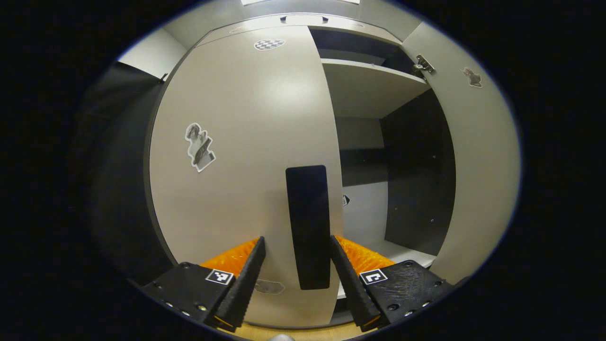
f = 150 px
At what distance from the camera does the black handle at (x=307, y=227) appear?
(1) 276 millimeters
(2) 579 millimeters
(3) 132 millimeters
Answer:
3
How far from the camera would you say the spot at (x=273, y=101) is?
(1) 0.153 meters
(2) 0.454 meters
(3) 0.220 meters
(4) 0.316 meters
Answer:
1
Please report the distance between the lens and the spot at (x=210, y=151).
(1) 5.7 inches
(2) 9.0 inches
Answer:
1
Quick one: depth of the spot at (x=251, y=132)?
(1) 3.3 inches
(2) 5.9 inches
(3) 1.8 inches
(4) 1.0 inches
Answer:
2
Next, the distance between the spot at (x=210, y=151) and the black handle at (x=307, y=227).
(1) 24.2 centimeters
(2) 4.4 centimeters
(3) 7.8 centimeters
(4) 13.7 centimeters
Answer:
4
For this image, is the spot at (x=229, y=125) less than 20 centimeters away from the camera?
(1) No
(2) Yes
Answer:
2
